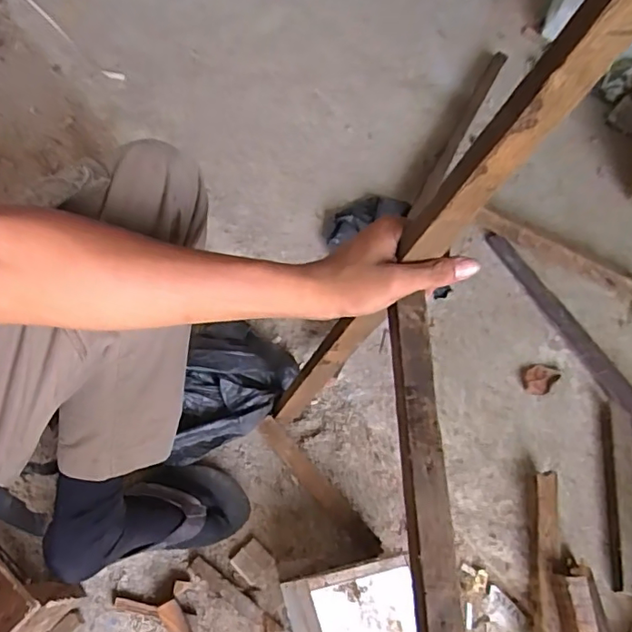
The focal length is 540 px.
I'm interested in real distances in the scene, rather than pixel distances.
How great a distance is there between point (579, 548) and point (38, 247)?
77.7 centimetres

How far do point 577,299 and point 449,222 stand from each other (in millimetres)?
654

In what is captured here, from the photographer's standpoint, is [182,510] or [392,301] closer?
[392,301]

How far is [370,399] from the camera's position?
81.2 cm

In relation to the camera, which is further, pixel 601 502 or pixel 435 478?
pixel 601 502

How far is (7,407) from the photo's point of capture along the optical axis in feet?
1.327

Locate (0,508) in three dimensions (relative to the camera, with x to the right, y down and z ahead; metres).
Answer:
(-0.265, 0.162, 0.400)

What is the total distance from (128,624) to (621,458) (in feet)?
2.362

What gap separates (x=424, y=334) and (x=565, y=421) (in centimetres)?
54.3

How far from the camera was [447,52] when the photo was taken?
124.1 centimetres

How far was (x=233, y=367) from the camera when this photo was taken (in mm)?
756

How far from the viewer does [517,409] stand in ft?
2.770

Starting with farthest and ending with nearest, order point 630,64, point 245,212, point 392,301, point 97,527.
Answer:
point 630,64
point 245,212
point 97,527
point 392,301

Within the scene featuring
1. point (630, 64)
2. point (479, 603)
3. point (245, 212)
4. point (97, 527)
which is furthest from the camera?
point (630, 64)

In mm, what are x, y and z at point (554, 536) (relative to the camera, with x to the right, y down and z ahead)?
(307, 300, 759)

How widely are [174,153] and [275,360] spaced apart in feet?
1.249

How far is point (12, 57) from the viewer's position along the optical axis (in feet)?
3.296

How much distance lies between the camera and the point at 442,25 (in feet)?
4.042

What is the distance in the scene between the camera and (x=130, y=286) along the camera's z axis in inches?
14.73

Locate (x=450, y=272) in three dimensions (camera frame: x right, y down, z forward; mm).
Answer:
(94, -27, 437)

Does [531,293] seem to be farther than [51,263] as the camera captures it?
Yes

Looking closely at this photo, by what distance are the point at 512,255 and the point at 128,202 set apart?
0.685 metres

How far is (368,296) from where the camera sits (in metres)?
0.431
